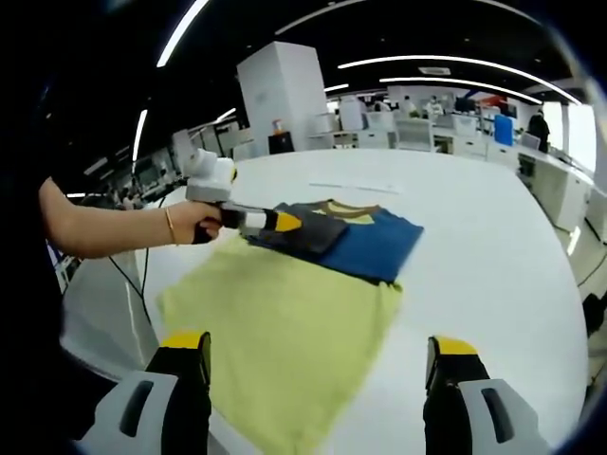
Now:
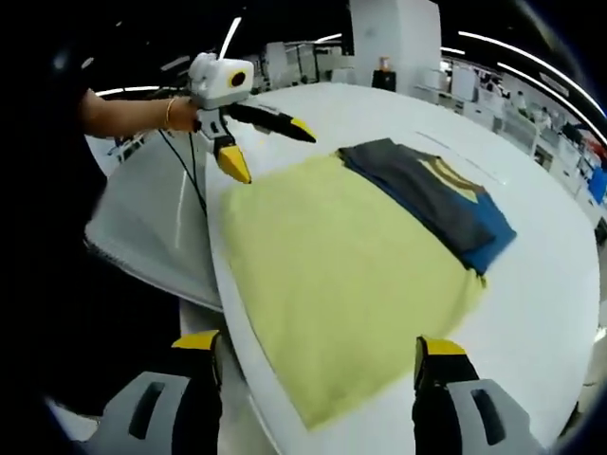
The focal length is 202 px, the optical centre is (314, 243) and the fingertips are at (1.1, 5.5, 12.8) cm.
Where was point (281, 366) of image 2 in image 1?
[239, 423]
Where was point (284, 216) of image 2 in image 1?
[207, 305]
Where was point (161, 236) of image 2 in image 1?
[121, 344]
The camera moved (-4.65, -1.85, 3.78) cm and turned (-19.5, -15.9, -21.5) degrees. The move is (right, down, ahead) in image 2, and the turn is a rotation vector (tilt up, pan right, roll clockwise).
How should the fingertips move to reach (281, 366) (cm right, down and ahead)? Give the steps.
Same point in image 1: (239, 423)
Lens distortion: too large to triangulate
Estimated depth ≈ 15.4 cm
Right of the camera ≈ -3.0 cm
Down from the camera ≈ 10.9 cm
From the fingertips = (right, down, depth) − fingertips = (-3.0, 10.9, 15.4) − (1.1, 5.5, 12.8) = (-4.1, 5.4, 2.6) cm
Is that point where the fingertips would close? no
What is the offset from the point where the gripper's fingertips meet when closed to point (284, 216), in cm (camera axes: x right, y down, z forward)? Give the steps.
Same point in image 1: (207, 305)
Lens distortion: too large to triangulate
Estimated depth ≈ 27.6 cm
Right of the camera ≈ -4.3 cm
Down from the camera ≈ -3.8 cm
From the fingertips = (right, down, depth) − fingertips = (-4.3, -3.8, 27.6) − (1.1, 5.5, 12.8) = (-5.4, -9.3, 14.8) cm
Is that point where the fingertips would close? no
